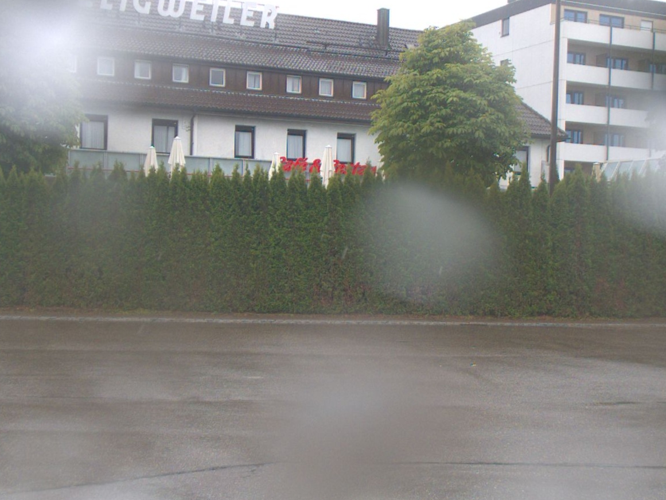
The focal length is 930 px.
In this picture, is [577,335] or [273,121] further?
[273,121]

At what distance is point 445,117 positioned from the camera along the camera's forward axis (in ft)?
72.2

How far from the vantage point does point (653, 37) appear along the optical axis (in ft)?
236

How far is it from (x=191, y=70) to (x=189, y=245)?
80.2 feet

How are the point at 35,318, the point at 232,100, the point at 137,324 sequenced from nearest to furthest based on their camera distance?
the point at 35,318 → the point at 137,324 → the point at 232,100

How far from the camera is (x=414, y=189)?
1994 cm

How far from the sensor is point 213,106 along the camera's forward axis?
4197cm

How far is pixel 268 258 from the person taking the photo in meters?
19.6

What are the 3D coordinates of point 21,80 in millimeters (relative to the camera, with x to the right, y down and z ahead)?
(-7700, -4006, 22630)

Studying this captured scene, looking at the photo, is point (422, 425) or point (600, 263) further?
point (600, 263)

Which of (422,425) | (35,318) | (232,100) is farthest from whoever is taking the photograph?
(232,100)

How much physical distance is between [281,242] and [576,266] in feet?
21.1

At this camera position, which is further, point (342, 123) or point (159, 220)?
point (342, 123)

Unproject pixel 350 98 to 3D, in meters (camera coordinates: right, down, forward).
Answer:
(0.86, -7.14, 45.72)

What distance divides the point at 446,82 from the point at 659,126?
10.4m

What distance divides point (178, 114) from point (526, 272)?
25.2 meters

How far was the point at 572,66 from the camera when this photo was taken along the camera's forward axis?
6890cm

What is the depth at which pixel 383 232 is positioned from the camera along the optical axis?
1982 cm

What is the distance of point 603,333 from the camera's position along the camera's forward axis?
20.3m

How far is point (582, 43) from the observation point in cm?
7056

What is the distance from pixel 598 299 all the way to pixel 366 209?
538 cm

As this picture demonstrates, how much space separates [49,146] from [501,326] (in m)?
12.5

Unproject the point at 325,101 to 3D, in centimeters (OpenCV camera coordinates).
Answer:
(-36, -685, 4496)
